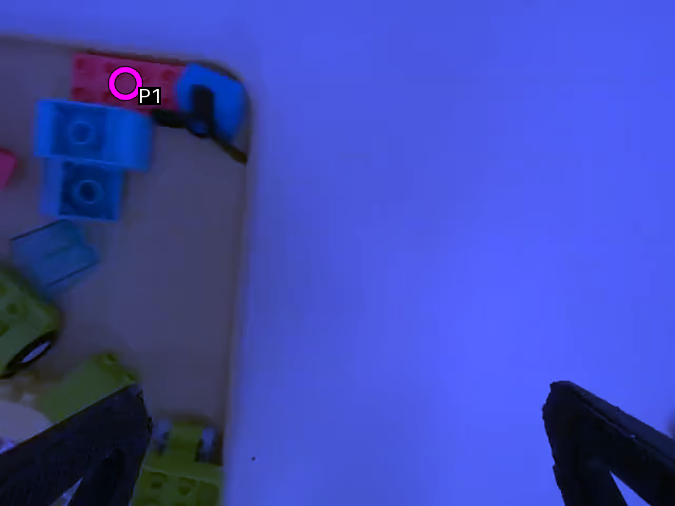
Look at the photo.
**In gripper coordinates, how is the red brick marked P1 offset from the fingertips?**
0.127m to the left, 0.060m up and 0.184m forward.

